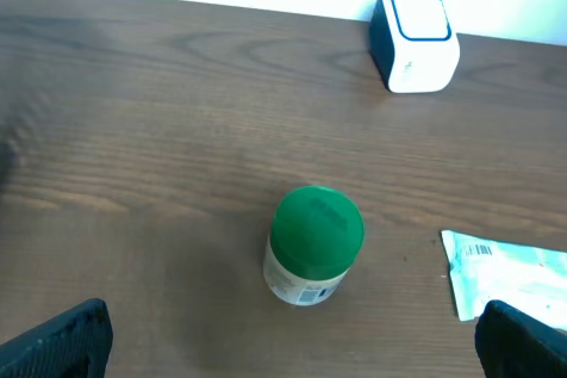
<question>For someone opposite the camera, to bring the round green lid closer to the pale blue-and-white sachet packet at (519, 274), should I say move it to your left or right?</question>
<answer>left</answer>
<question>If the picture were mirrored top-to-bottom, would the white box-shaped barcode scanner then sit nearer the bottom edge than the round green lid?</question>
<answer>yes</answer>
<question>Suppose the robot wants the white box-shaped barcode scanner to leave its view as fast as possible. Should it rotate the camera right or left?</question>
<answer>left</answer>
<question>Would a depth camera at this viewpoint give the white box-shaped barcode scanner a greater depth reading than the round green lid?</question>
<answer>yes</answer>
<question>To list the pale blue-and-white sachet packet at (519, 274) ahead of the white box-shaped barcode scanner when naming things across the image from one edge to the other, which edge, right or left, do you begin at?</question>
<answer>right</answer>
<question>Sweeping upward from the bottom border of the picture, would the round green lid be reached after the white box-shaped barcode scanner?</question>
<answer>no</answer>
